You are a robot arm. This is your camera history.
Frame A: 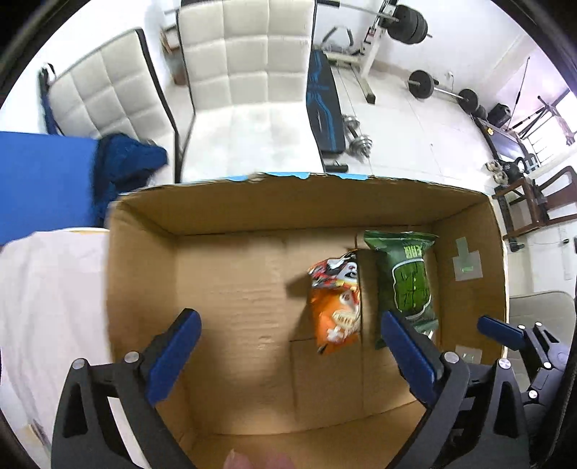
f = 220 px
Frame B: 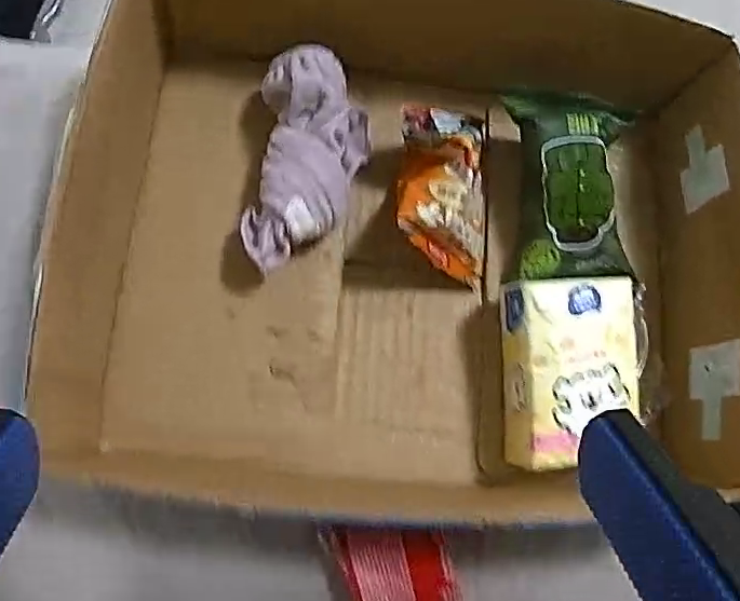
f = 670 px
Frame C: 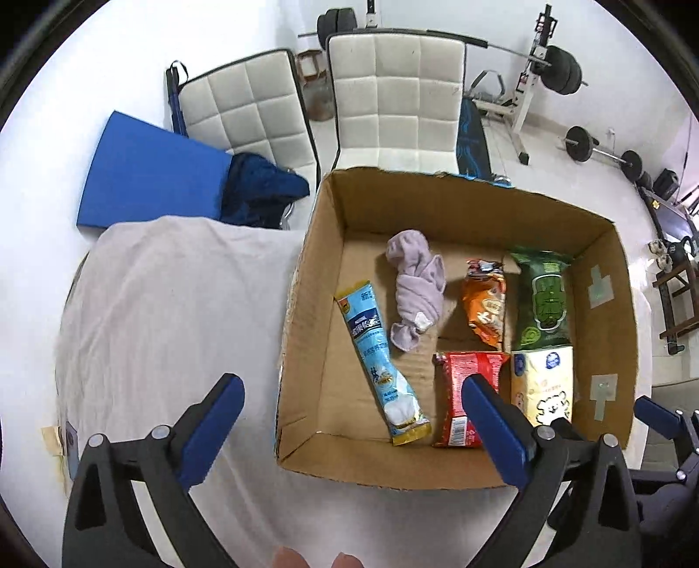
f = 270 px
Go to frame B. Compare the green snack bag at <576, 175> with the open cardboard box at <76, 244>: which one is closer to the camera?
the open cardboard box
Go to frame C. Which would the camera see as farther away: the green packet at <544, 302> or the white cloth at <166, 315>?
the white cloth
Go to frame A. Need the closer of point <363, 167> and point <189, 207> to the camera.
point <189, 207>
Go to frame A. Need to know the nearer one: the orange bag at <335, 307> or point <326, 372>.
the orange bag at <335, 307>
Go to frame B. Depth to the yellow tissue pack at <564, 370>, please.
31 centimeters
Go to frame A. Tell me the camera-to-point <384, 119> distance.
124 centimeters
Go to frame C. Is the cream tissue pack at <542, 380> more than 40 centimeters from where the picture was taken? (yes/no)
no
